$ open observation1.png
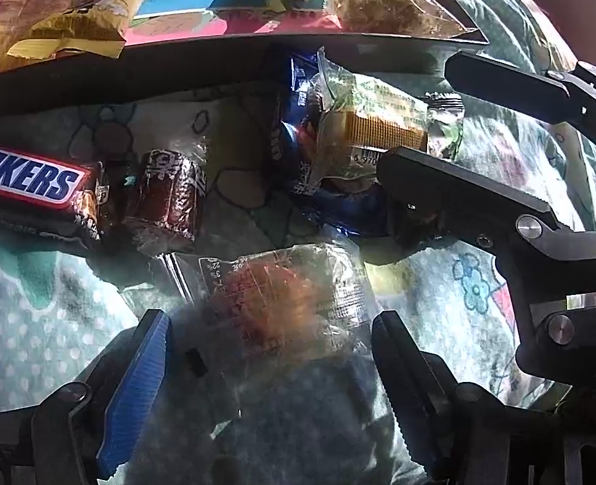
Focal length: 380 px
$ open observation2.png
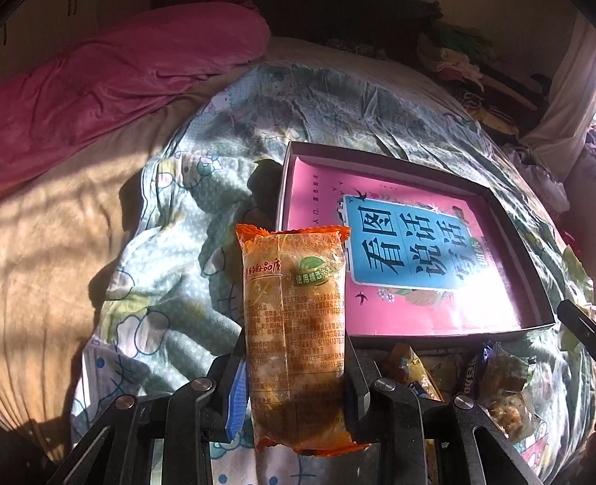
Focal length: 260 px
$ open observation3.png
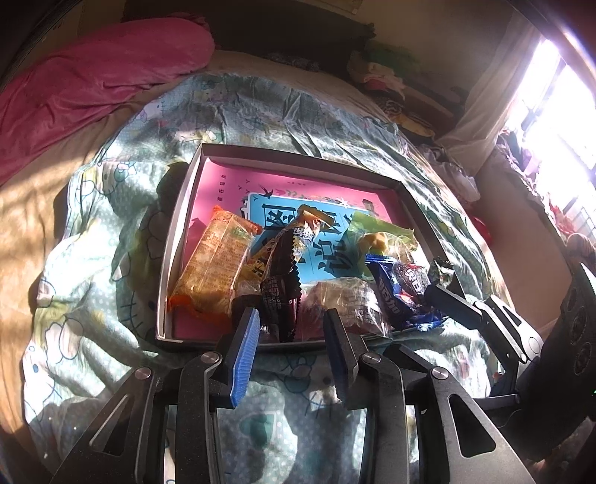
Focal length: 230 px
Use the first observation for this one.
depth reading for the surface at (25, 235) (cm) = 11
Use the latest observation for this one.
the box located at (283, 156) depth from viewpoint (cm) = 27
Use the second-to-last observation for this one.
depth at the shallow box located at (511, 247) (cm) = 27
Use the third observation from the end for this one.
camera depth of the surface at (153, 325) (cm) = 10
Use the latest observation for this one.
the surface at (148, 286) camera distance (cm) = 15
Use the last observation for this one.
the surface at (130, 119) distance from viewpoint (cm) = 27
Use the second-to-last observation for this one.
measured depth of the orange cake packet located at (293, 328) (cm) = 9
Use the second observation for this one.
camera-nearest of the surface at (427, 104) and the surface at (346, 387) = surface at (346, 387)
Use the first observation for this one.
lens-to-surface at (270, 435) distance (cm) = 12
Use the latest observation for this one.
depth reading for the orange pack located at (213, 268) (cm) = 16
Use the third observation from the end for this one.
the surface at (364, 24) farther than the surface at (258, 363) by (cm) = 4
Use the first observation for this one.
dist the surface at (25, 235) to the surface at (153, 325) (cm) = 6
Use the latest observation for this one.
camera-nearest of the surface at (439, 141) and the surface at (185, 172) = surface at (185, 172)
